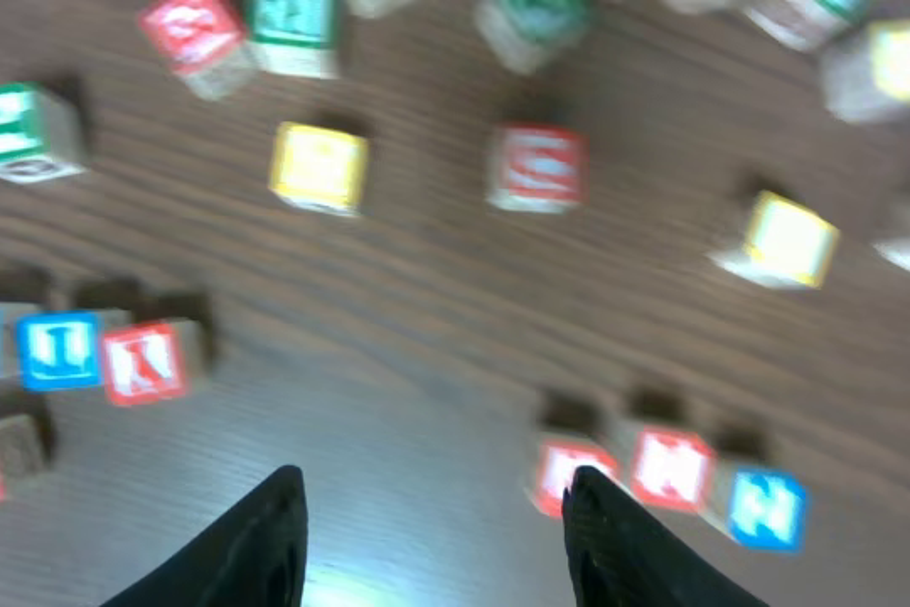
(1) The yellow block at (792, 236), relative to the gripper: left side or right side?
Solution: right
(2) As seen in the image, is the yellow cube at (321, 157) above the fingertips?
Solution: yes
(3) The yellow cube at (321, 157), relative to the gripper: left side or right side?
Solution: left
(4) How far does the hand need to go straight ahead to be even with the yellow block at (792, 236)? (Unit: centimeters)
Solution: 16.1 centimeters
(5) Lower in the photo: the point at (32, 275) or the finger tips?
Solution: the finger tips
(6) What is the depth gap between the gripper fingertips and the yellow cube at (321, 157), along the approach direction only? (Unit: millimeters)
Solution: 161 millimeters
